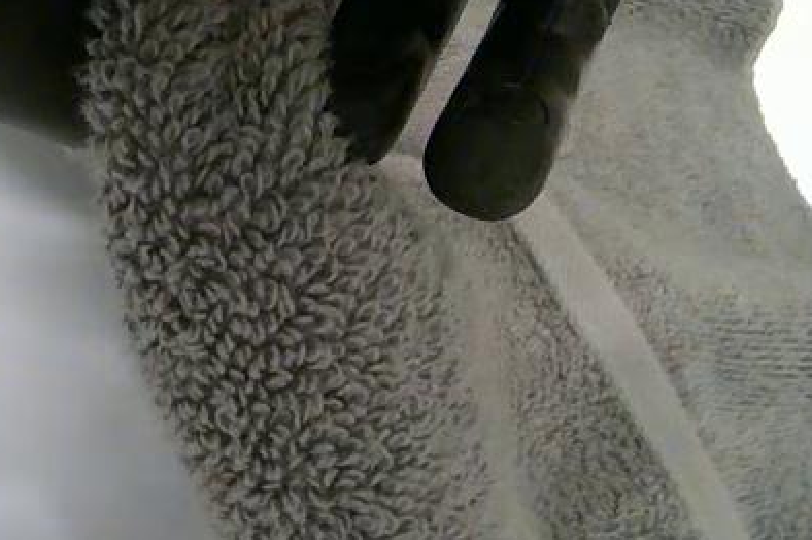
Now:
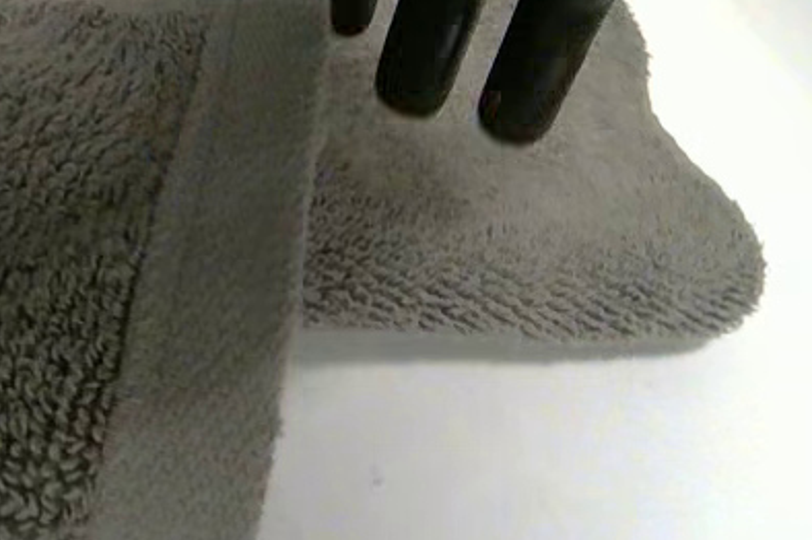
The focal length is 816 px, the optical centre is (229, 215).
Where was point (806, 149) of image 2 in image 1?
out of view
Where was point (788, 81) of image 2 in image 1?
out of view
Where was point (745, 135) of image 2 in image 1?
out of view
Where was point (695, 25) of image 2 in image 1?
out of view
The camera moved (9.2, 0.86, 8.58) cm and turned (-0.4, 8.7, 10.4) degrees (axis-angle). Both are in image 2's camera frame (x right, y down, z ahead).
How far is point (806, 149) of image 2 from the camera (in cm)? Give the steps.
Same point in image 1: out of view, so can't triangulate
Depth by eye ~ 41.6 cm
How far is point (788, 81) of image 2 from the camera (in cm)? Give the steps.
Same point in image 1: out of view, so can't triangulate
Depth by eye ~ 44.3 cm
